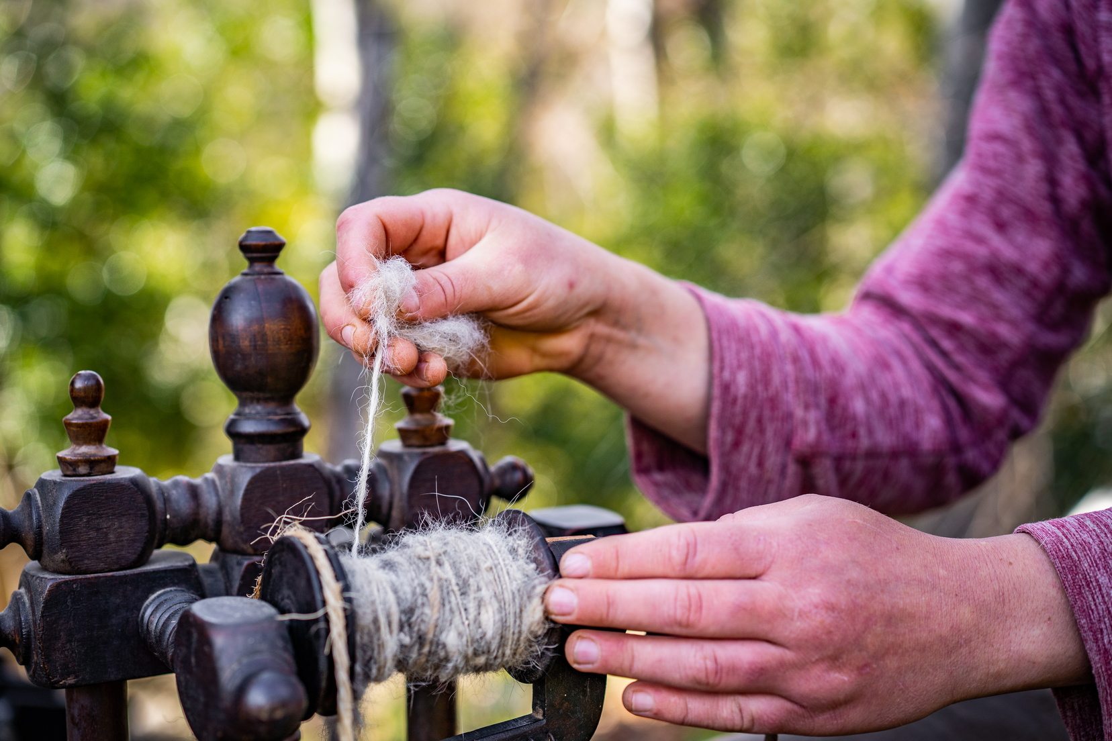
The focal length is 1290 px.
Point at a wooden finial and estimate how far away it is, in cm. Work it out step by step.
Pixel: (264, 351)
Edges: (260, 227), (267, 462)
Size in the image = √((267 - 260)² + (462 - 227)²) = 235 px
True size ≈ 9.1 cm
Distance = focal length · true size / size in the image = 1290 · 9.1 / 235 = 50.0 cm
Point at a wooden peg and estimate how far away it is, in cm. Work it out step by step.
Pixel: (86, 430)
Edges: (86, 371), (86, 474)
Size in the image = 474 - 371 = 103 px
True size ≈ 3.8 cm
Distance = focal length · true size / size in the image = 1290 · 3.8 / 103 = 47.6 cm
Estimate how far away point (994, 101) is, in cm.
73.0
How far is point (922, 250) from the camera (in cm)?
73.6
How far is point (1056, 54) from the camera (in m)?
0.698
